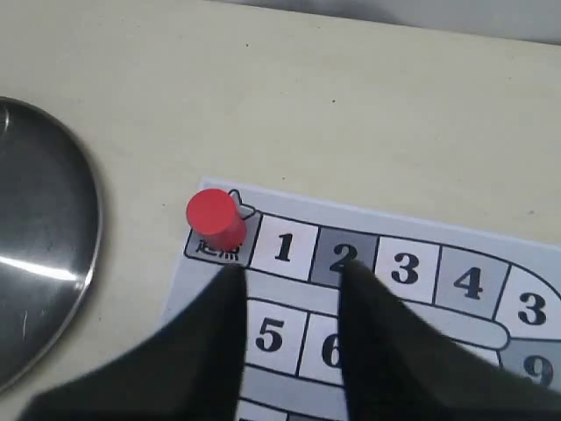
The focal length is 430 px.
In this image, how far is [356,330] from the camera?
95 mm

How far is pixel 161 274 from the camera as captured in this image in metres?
0.334

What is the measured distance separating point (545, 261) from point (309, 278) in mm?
173

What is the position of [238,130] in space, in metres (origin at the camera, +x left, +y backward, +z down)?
(0.035, -0.373, -0.054)

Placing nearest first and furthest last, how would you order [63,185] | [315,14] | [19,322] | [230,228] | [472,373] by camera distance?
[472,373] < [230,228] < [19,322] < [63,185] < [315,14]

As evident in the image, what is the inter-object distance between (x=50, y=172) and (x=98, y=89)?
8.7 centimetres

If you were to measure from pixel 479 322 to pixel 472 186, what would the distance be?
10.4cm

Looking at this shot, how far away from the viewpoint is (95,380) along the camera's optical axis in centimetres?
6.0

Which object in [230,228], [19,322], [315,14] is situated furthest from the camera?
[315,14]

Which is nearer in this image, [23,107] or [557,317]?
[557,317]

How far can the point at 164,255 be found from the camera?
339 millimetres

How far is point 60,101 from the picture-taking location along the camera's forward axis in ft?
1.288

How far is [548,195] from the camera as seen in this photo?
0.339m

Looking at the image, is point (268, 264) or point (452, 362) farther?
point (268, 264)

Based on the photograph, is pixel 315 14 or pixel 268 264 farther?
pixel 315 14

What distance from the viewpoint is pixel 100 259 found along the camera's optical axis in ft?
1.118

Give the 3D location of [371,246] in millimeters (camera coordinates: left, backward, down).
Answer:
(-70, -332, 41)

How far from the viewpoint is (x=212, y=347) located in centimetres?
7.2

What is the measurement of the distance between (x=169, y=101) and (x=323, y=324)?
232mm

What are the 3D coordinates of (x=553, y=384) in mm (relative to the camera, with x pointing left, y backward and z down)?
(-185, -293, 129)

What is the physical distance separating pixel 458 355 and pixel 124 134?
0.356 metres

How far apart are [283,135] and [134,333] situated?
0.195 m

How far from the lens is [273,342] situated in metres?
0.313
